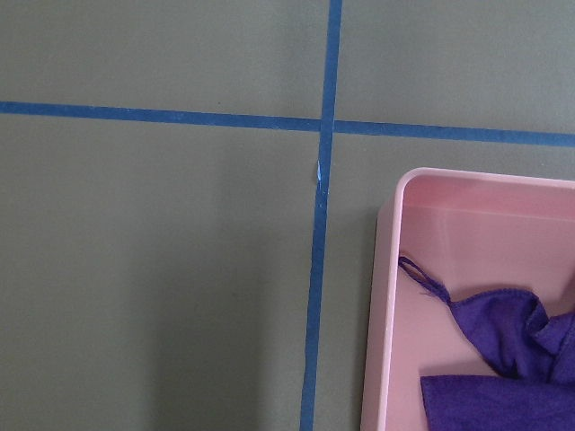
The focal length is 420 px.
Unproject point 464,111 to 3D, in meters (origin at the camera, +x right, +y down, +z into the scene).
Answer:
(0.139, -0.081, 0.327)

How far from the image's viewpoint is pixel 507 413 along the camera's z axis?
0.307m

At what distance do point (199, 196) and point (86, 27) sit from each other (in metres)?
0.170

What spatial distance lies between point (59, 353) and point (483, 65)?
40.4 cm

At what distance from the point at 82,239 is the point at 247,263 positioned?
0.440 feet

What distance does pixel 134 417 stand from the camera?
12.67 inches

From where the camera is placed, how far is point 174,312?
327mm

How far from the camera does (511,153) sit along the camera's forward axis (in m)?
0.324

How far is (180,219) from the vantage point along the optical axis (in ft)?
1.085

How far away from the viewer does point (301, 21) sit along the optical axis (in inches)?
13.22

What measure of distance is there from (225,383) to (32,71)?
0.298 m

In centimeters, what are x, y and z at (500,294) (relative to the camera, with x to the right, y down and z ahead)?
(16.0, 6.0, 31.3)

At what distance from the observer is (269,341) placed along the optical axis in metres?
0.324

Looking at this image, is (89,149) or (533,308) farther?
(89,149)

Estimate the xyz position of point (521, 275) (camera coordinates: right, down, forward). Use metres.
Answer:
(0.178, 0.047, 0.317)

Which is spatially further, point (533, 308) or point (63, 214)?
point (63, 214)

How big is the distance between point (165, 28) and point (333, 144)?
0.549ft

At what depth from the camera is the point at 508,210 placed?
308 mm

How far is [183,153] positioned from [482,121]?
0.779 ft

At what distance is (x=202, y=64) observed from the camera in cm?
33.7
